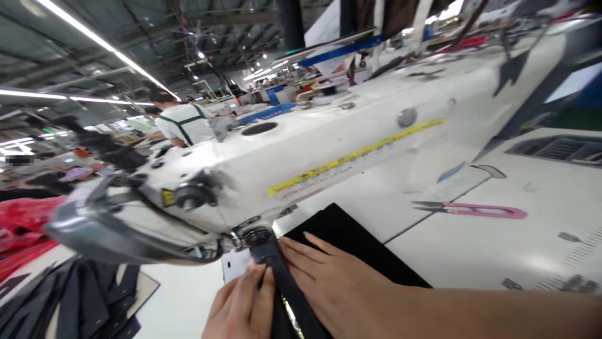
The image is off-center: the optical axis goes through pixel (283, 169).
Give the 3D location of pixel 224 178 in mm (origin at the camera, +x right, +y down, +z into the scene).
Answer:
(-36, 7, 90)

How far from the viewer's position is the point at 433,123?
13.1 centimetres

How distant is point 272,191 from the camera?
0.353ft

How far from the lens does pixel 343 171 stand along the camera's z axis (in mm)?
125

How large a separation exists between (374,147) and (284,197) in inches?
3.62

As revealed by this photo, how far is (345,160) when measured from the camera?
4.62 inches

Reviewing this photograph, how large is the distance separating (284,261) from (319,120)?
223 millimetres

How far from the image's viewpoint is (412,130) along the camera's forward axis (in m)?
0.12

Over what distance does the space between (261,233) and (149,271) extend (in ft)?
1.00

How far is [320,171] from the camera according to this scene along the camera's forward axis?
11.4 cm

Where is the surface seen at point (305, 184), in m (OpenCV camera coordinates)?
(0.019, 0.015, 0.117)

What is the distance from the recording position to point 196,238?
0.357 ft

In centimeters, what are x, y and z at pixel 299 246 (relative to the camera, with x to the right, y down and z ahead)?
(2.4, 14.3, 20.6)

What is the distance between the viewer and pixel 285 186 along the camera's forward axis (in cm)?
11.0

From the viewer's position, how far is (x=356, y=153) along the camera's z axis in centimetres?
11.8
